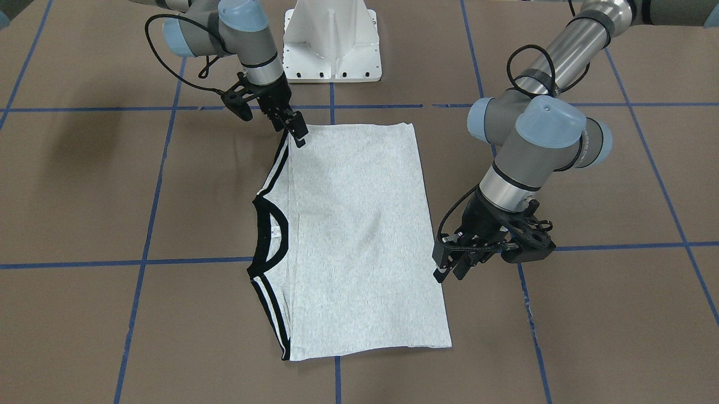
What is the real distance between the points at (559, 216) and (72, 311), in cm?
104.8
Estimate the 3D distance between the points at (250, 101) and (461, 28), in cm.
71.3
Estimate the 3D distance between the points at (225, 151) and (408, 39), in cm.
60.9
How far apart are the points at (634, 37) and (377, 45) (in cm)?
77.7
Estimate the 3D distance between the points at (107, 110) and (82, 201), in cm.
24.9
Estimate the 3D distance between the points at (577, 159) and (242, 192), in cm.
66.8
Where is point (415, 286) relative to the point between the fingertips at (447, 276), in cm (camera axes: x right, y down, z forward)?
-3.9, 4.2, 11.8
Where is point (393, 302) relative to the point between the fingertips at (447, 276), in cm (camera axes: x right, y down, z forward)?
-8.7, 6.8, 9.5
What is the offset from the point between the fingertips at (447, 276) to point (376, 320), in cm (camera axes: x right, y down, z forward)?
-12.3, 9.9, 7.4
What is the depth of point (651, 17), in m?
0.701
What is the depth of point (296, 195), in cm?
88.4
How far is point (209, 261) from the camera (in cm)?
81.4
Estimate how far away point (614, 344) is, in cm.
78.3
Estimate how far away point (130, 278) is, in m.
0.797
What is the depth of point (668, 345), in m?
0.784
